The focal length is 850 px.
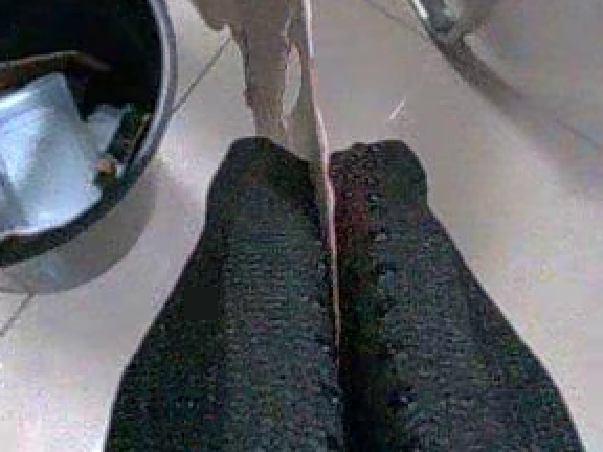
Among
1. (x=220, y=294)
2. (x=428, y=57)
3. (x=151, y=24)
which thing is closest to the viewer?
(x=220, y=294)

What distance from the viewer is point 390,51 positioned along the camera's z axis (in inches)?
32.42

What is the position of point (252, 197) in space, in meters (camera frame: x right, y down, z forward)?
(-0.005, -0.003, 0.079)

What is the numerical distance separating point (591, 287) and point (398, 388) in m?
0.77

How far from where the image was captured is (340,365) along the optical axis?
73 mm

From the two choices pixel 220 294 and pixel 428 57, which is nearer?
pixel 220 294

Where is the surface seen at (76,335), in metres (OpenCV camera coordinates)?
(-0.191, 0.093, 0.731)

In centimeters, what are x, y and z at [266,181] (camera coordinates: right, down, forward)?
(-0.3, -0.4, 8.2)

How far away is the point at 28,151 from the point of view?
26.71 inches

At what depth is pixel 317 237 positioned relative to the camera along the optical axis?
0.253 feet

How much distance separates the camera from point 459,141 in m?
0.81

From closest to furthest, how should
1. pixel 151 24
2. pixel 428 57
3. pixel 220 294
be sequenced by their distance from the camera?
pixel 220 294 < pixel 151 24 < pixel 428 57

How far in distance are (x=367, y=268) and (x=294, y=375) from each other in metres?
0.01

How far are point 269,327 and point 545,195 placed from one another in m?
0.78

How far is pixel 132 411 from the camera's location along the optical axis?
2.54 inches

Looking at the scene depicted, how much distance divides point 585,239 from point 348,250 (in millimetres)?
770

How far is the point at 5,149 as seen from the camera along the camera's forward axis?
677 millimetres

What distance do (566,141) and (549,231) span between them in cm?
9.1

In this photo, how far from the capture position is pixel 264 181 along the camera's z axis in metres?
0.08

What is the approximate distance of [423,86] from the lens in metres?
0.82

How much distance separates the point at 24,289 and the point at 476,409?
2.189 ft

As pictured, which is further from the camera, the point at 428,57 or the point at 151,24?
the point at 428,57
